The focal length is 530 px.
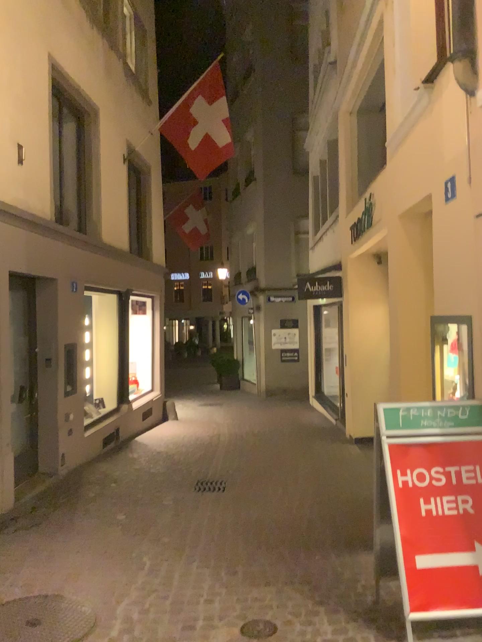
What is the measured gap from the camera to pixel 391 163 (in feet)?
15.8

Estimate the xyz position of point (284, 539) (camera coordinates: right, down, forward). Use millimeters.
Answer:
(343, 1767, 4191)

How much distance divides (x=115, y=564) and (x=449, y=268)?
3.12 m

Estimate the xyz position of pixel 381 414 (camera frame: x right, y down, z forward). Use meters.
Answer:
(0.80, 0.57, 3.03)

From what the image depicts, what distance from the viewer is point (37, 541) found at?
4.19m

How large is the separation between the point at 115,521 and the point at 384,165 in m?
4.01

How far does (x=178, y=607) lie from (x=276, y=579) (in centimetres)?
69

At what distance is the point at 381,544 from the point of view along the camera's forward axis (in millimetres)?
3475

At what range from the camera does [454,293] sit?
3.77m

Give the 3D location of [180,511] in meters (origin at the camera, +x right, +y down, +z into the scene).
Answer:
(-0.55, 1.84, 4.97)

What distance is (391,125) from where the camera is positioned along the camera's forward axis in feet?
15.0

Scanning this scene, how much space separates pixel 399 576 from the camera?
274 centimetres

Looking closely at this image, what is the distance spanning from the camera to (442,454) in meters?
2.94

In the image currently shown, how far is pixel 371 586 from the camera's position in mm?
3207

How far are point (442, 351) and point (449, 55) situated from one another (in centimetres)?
202

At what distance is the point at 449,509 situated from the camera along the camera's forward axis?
2875 millimetres
